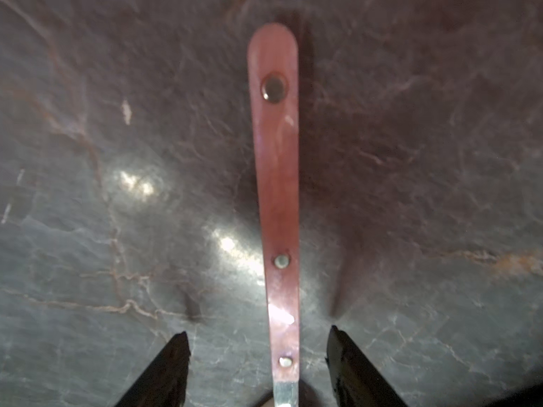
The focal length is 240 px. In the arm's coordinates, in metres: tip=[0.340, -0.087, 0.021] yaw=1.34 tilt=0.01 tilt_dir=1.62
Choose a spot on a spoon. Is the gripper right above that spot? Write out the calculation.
Spoon: at (278, 176)
Spot straight below the gripper: (259, 323)
Offset right in the picture ≈ 0.005 m
Offset up in the picture ≈ 0.066 m
Picture right, in the arm's axes = (cos(yaw), sin(yaw)) = (cos(1.34), sin(1.34)) = (0.229, 0.973)
Picture up, in the arm's axes = (-sin(yaw), cos(yaw)) = (-0.973, 0.229)
Move = offset right × picture right + offset up × picture up = 0.005 × (0.229, 0.973) + 0.066 × (-0.973, 0.229) = (-0.063, 0.020) m
Goal = tip + move = (0.340, -0.087) + (-0.063, 0.020) = (0.277, -0.067) m
Distance to move = √((-0.063)² + 0.020²) = 0.066 m
Lined up (within 0.02 m)? 0.066 ≥ 0.02, so no
